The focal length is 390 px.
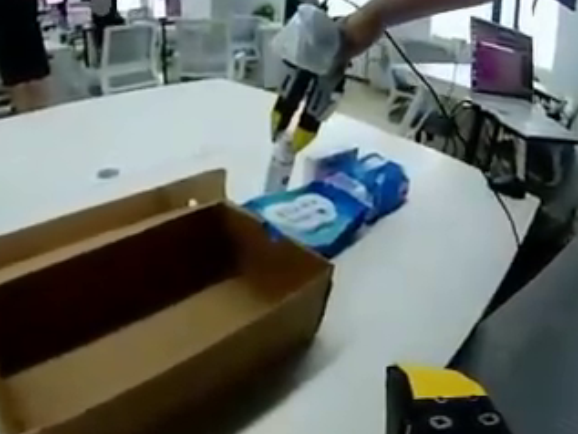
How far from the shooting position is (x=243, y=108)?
1047 millimetres

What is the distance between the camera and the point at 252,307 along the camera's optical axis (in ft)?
1.330

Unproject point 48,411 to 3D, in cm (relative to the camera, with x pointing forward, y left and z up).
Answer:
(24.9, 19.0, -17.0)

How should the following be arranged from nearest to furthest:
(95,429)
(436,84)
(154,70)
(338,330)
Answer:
(95,429) < (338,330) < (436,84) < (154,70)

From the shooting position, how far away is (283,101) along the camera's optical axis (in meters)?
0.508

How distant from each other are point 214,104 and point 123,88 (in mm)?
1841

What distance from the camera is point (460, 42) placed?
381.2 cm

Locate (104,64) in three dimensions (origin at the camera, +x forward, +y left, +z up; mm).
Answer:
(2310, 1235, 1074)

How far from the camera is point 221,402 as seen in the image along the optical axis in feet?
0.982

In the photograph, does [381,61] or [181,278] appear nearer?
[181,278]

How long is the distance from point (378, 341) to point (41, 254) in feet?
1.339

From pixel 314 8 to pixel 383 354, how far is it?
37.5cm

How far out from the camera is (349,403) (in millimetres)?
319

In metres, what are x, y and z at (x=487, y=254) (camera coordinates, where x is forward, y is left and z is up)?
(0.550, -0.318, -0.059)

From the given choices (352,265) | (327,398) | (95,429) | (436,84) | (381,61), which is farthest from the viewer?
(381,61)

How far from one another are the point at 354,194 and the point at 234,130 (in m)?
0.416

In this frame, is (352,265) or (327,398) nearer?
(327,398)

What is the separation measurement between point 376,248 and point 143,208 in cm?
33.0

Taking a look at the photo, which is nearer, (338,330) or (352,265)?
(338,330)

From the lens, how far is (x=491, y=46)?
96.7 centimetres

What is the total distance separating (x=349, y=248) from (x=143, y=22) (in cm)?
261.1

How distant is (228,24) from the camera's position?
3.016 m

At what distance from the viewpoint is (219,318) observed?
1.262 feet
